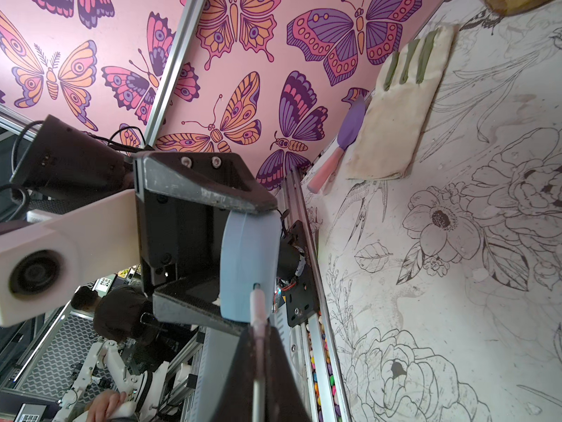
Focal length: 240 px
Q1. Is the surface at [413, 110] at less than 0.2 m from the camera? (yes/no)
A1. No

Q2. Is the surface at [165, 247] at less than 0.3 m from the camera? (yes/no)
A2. Yes

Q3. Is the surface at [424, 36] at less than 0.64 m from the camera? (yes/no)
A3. Yes

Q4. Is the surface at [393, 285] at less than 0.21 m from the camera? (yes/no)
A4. No

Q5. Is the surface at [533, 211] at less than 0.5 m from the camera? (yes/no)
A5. Yes

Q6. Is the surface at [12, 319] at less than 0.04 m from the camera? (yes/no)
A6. No

